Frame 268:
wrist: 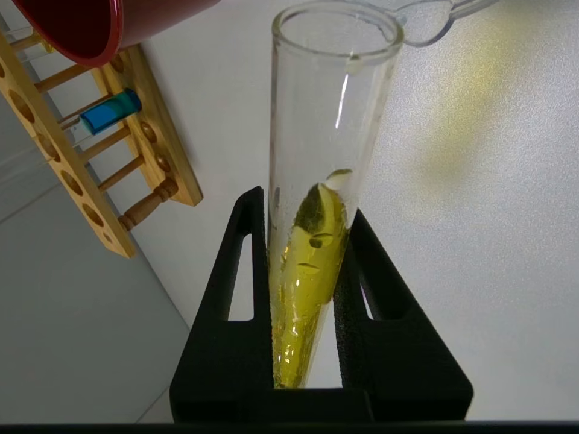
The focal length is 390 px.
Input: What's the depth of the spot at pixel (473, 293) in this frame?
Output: About 9.1 inches from the camera.
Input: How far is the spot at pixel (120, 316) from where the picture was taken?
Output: Looks like 22.9 inches.
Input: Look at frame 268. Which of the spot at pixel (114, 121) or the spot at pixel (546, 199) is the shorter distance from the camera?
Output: The spot at pixel (546, 199) is nearer.
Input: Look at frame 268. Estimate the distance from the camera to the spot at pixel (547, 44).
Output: The camera is 5.4 inches from the spot at pixel (547, 44).
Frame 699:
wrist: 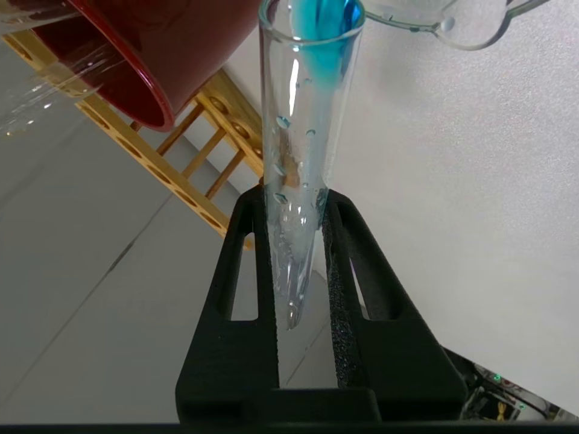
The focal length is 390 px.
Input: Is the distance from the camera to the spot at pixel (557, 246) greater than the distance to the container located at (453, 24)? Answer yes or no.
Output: yes
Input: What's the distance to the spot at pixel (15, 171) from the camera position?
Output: Depth: 15.7 inches.
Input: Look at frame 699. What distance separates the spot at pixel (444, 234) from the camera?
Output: It's 11.5 inches away.
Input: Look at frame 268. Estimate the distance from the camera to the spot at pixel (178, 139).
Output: Close to 12.3 inches.
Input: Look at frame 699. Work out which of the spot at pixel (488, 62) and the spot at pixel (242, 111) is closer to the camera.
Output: It's the spot at pixel (488, 62).
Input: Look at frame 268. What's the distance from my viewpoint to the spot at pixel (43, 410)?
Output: Around 20.2 inches.
